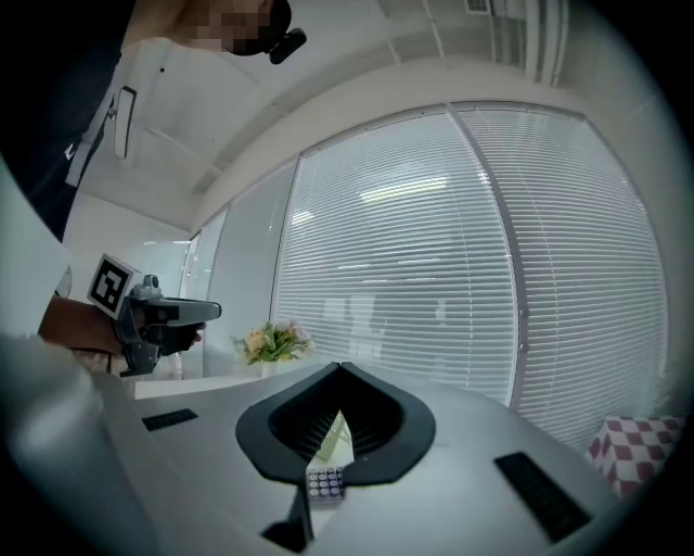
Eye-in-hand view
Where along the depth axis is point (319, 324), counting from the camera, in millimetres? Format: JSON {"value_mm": 681}
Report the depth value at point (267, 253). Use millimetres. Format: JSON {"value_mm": 965}
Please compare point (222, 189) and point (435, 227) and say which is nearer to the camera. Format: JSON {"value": "point (435, 227)"}
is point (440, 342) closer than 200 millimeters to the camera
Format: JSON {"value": false}
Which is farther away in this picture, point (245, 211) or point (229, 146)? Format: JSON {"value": "point (229, 146)"}
